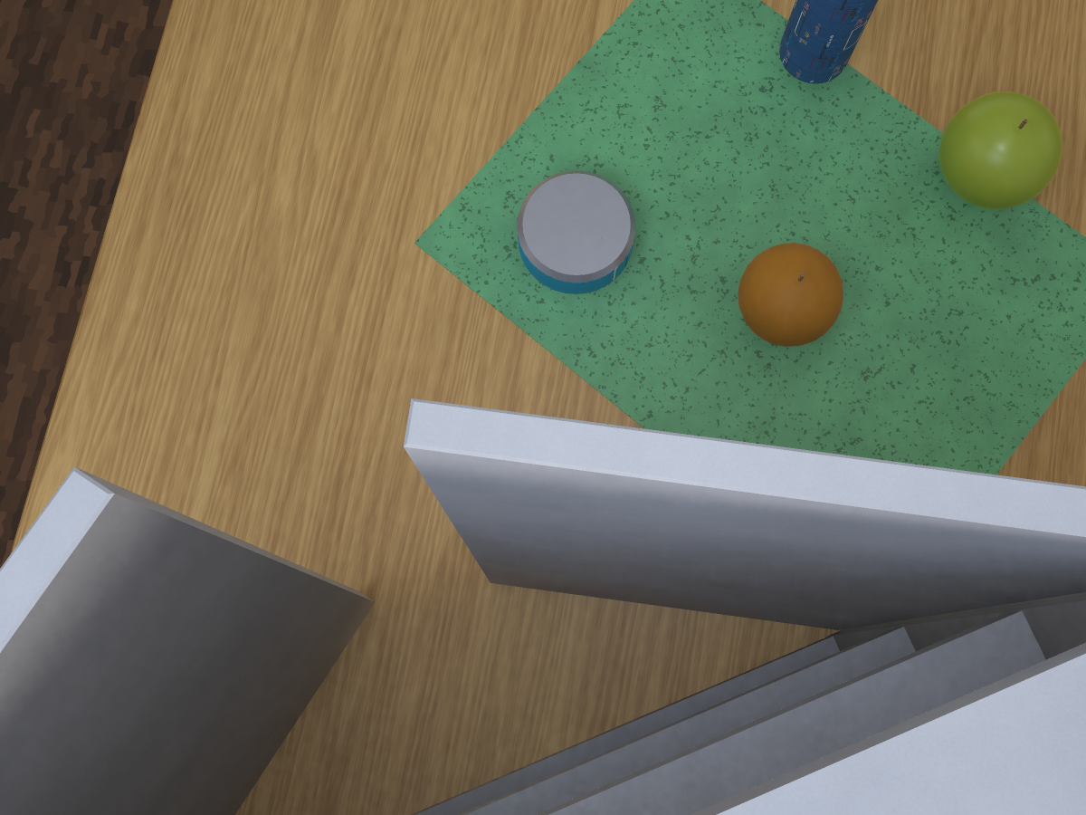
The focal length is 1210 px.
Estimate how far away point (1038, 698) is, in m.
0.320
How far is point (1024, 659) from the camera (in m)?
0.485
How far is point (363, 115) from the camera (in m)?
0.918
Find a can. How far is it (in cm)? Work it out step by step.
Location: (576, 232)
Edges: (569, 292), (582, 171)
Size in the image = √((582 − 569)² + (292 − 171)²) = 122 px
True size ≈ 8.8 cm
Depth = focal length × true size ÷ size in the image = 1210 × 8.8 ÷ 122 = 87.3 cm
